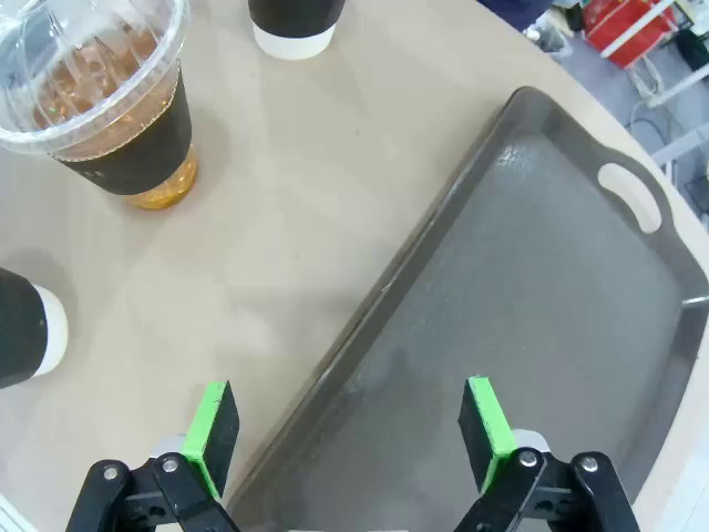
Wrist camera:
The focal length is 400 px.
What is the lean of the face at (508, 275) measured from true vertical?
89 degrees.
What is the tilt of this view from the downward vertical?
13 degrees.
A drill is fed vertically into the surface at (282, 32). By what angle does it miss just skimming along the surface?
5 degrees.
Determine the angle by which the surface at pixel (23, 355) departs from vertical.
5 degrees.
